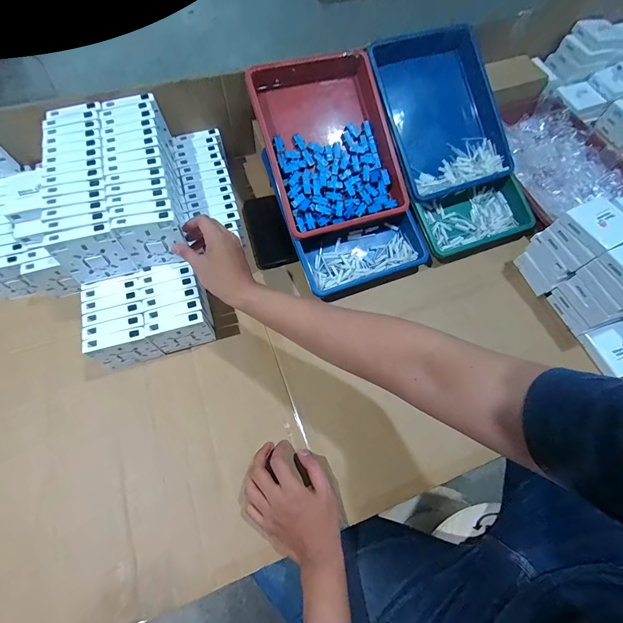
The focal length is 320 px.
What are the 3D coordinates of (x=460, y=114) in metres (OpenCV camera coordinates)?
(0.306, -0.407, 0.650)

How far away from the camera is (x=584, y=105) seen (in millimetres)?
707

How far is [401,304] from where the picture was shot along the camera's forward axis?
68.0 cm

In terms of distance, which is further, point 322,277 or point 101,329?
point 322,277

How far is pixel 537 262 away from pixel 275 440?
569 mm

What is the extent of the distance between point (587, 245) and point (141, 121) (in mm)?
746

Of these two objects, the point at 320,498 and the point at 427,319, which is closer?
the point at 320,498

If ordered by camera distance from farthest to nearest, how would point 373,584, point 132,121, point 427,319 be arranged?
point 427,319, point 132,121, point 373,584

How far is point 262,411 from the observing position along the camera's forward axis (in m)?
0.52

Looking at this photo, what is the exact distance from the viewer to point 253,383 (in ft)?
1.74

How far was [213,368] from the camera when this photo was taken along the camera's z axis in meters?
0.54

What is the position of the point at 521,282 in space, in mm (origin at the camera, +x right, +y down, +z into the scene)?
(415, -57, 624)

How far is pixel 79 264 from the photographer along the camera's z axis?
46.0 centimetres

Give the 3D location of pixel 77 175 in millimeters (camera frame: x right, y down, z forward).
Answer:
(-346, -202, 467)

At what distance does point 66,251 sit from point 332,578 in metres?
0.55

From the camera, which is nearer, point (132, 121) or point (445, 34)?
point (132, 121)

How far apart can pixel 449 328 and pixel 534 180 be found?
0.38 meters

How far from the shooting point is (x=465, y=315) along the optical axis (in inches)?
24.92

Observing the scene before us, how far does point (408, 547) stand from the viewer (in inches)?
17.70

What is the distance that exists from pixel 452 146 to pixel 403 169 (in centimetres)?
13.9

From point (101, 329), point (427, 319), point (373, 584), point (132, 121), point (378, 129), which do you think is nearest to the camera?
point (373, 584)

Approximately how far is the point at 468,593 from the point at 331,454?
0.759ft

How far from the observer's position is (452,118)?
650 mm
